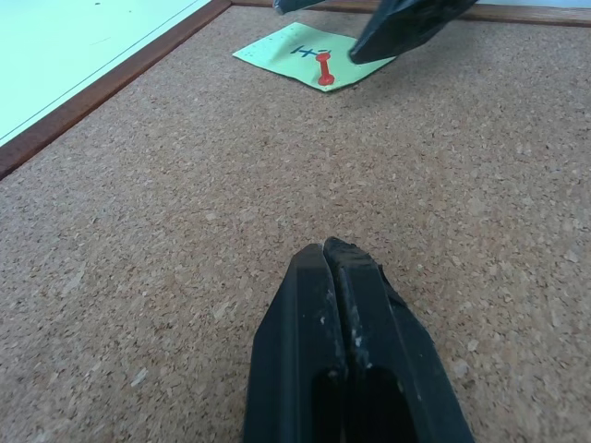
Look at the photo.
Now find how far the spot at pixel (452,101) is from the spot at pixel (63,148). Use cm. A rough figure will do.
17 cm
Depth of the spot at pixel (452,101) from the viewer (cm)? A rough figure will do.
15 cm
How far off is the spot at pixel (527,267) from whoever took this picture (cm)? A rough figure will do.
10 cm
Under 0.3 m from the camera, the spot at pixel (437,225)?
yes
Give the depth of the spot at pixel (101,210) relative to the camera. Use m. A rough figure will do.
0.13 m
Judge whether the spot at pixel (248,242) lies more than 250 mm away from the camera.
no
